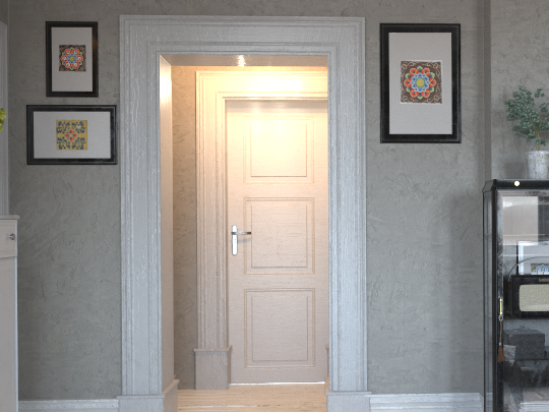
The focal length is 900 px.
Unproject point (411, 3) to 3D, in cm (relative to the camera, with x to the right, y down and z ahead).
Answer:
(77, -114, 505)

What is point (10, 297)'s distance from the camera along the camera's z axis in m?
3.93

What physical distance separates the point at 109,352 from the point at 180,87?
250cm

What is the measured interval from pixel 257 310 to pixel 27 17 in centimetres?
289

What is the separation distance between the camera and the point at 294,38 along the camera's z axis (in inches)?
200

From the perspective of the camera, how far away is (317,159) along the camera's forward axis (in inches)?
277

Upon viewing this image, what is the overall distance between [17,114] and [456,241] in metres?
2.53

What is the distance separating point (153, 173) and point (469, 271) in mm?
1849

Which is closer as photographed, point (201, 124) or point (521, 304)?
point (521, 304)

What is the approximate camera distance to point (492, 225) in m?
4.41

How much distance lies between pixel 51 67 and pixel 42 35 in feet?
0.61

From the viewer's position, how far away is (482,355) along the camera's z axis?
4.99m

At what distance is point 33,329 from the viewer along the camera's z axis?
5.14 m

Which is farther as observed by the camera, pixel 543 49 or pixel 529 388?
pixel 543 49

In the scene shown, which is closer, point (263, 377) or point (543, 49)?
point (543, 49)

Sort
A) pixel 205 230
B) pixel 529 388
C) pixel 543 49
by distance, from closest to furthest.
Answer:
pixel 529 388, pixel 543 49, pixel 205 230

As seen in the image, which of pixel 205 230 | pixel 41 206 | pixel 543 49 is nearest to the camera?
pixel 543 49

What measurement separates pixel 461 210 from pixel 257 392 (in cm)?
246

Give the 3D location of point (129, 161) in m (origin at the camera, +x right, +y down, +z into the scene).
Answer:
(-0.79, -0.24, 5.11)

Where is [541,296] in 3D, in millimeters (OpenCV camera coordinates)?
(1329, 452, 4370)

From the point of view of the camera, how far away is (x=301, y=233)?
7.04 meters

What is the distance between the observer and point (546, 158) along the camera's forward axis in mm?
4469

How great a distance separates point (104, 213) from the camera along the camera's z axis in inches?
202
